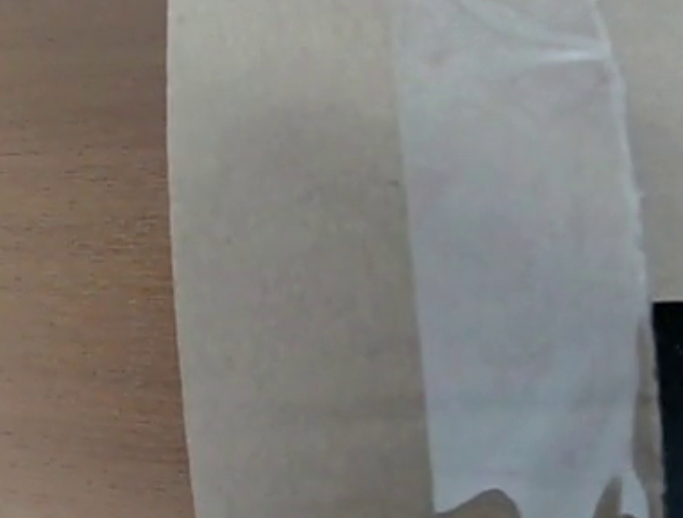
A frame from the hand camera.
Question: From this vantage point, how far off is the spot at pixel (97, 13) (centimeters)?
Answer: roughly 29.4 centimeters

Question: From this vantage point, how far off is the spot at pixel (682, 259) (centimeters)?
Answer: roughly 10.8 centimeters

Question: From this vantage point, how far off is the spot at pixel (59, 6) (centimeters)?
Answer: roughly 29.6 centimeters

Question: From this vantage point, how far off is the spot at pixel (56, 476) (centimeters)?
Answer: roughly 26.8 centimeters

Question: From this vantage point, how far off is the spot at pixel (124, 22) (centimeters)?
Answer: roughly 29.3 centimeters

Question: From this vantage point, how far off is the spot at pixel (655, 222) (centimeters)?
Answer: roughly 10.8 centimeters

